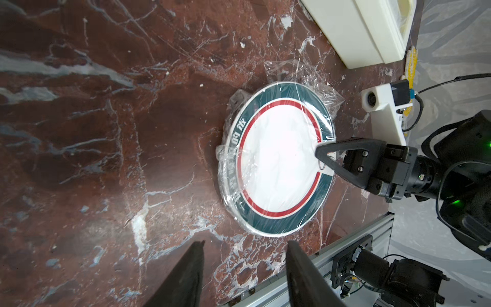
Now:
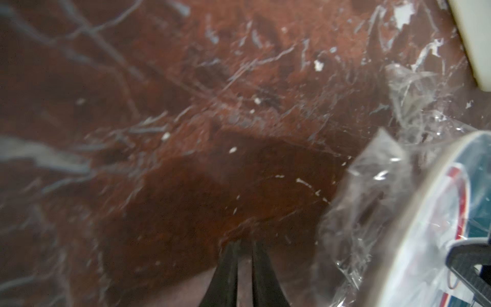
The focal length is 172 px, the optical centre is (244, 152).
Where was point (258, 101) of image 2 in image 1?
[212, 60]
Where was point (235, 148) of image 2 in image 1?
[202, 84]
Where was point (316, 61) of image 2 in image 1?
[241, 42]
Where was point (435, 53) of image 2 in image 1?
[311, 44]
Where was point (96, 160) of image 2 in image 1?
[135, 80]
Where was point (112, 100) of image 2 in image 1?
[142, 52]
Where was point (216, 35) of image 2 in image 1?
[188, 26]
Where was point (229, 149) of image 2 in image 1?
[199, 84]
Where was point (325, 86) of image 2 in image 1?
[248, 56]
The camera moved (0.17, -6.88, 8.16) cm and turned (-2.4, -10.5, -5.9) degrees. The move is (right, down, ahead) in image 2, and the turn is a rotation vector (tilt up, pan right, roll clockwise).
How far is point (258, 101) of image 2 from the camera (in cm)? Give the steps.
Match in image 1: (212, 60)
Lens distortion: small, but non-square pixels can throw off triangulation
Estimated depth ≈ 8.6 cm
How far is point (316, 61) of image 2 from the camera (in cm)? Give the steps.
Match in image 1: (241, 42)
Lens distortion: small, but non-square pixels can throw off triangulation
Estimated depth ≈ 9.4 cm
